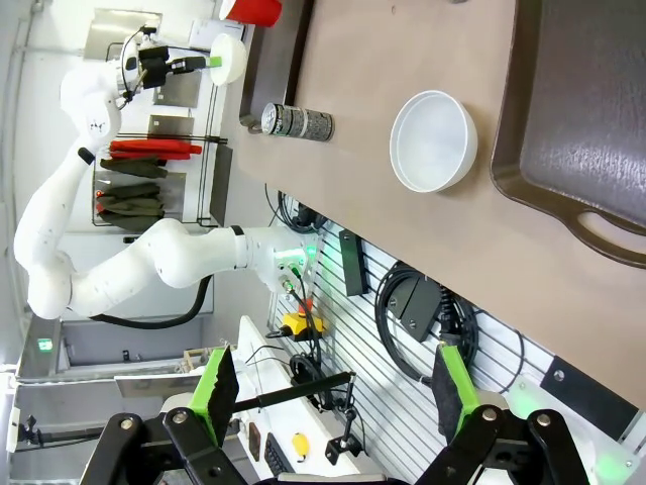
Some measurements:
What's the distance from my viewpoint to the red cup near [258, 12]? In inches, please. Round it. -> It's about 30 inches away.
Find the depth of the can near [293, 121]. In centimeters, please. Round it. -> 57 centimeters, roughly.
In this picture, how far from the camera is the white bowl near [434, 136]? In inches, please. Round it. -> It's about 17 inches away.
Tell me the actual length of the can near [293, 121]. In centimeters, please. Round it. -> Approximately 12 centimeters.
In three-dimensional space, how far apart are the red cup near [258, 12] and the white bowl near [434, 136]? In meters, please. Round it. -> About 0.63 meters.
